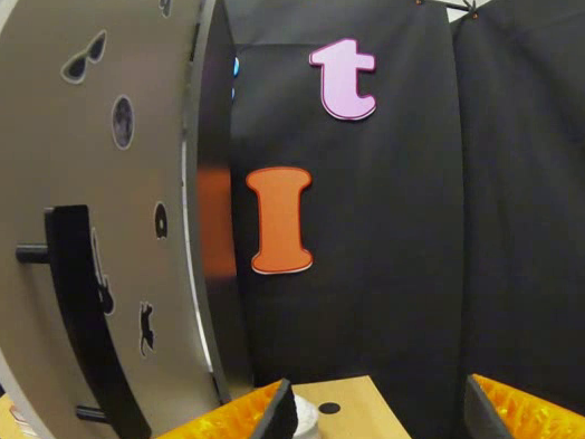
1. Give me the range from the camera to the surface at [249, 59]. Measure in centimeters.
98.0 centimeters
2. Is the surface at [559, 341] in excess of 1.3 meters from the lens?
no
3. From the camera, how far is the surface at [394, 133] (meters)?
1.037 meters
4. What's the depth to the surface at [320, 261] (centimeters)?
104.7 centimeters
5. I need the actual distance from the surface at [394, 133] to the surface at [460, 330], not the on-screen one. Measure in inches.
31.2 inches
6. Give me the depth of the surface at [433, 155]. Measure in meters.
1.042 meters
